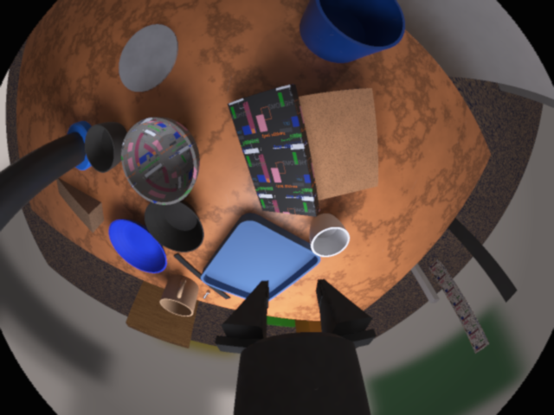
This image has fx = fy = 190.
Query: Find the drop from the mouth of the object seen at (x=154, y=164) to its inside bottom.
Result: Approx. 0.05m
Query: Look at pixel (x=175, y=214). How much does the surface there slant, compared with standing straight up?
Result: Approx. 90 degrees
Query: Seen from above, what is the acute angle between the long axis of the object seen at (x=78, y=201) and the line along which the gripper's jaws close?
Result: Approx. 26 degrees
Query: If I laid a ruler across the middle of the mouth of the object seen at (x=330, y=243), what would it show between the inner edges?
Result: Approx. 0.06m
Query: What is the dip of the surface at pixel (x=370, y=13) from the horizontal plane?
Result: Approx. 90 degrees
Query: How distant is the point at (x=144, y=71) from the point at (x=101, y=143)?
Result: Approx. 0.14m
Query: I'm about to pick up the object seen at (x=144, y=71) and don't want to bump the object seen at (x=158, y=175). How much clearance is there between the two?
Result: Approx. 0.05m
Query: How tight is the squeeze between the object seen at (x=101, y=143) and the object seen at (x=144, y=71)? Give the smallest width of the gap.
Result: Approx. 0.05m
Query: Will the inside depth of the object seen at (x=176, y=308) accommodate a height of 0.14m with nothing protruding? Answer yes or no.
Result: No
